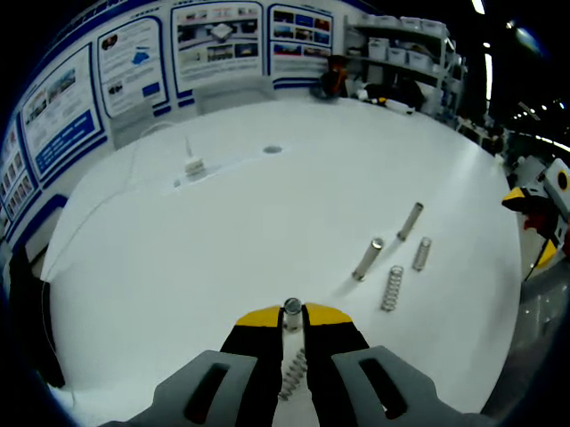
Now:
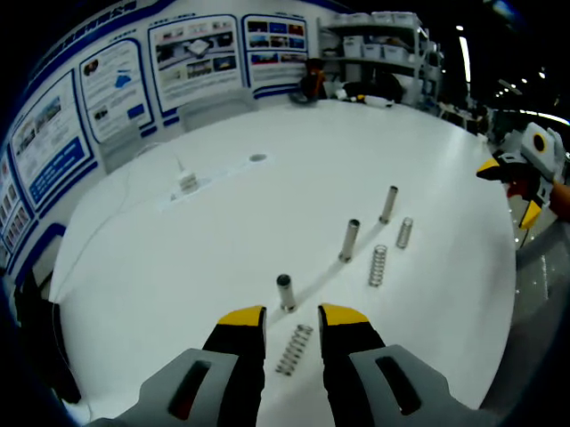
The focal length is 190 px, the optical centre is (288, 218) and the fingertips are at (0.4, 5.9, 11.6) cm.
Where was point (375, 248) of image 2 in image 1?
[391, 269]
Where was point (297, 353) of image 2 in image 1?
[300, 372]
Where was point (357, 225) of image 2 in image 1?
[380, 245]
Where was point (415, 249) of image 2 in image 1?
[430, 273]
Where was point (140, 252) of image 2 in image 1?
[137, 239]
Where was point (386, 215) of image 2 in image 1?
[405, 232]
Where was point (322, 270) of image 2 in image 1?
[334, 287]
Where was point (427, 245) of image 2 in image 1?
[442, 269]
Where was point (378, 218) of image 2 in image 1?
[396, 234]
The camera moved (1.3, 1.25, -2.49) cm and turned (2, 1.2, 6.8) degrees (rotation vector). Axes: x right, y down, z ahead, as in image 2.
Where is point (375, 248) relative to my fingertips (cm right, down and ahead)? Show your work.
In image 1: (391, 269)
Lens distortion: too large to triangulate
Depth by eye ≈ 20.9 cm
Right of the camera ≈ 10.5 cm
Down from the camera ≈ 3.7 cm
Offset = (right, down, depth) − fingertips = (10.5, 3.7, 20.9) − (0.4, 5.9, 11.6) = (10.1, -2.2, 9.3) cm
Is that point where the fingertips would close? no
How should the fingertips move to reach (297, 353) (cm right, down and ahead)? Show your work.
In image 1: (300, 372)
Lens distortion: too large to triangulate
Depth by eye ≈ 13.7 cm
Right of the camera ≈ 0.8 cm
Down from the camera ≈ 12.1 cm
Offset = (right, down, depth) − fingertips = (0.8, 12.1, 13.7) − (0.4, 5.9, 11.6) = (0.4, 6.2, 2.1) cm
Is that point where the fingertips would close? no
